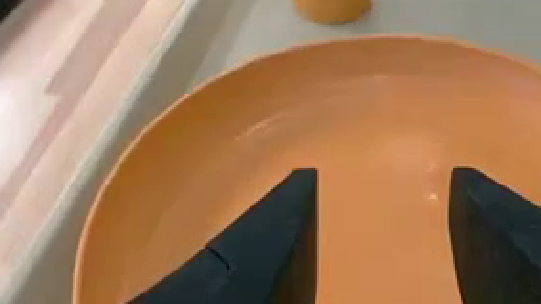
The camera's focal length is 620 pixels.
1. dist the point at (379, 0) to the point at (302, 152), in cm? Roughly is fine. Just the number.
16
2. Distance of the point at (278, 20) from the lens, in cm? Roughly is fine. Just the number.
42
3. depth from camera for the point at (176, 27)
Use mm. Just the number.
387
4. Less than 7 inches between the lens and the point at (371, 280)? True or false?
false
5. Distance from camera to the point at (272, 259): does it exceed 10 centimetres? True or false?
false
